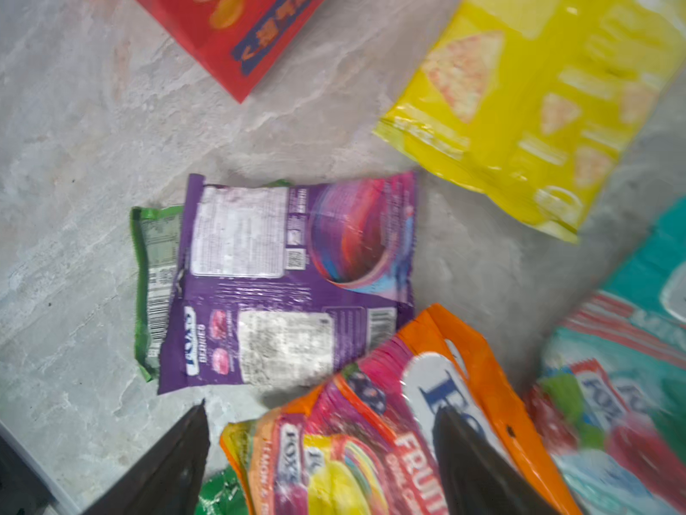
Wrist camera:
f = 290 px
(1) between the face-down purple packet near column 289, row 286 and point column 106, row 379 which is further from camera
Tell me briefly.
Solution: I'd go with point column 106, row 379.
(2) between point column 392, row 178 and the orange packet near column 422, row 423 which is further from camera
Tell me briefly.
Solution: I'd go with point column 392, row 178.
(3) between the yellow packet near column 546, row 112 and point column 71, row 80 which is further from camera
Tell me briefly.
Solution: I'd go with point column 71, row 80.
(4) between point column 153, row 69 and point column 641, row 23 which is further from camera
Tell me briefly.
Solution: I'd go with point column 153, row 69.
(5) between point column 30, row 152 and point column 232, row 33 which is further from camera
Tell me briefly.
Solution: I'd go with point column 30, row 152.
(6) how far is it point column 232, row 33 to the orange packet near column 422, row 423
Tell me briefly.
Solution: Somewhere around 243 mm.
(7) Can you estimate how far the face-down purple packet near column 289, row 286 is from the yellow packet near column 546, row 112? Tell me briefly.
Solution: Close to 176 mm.
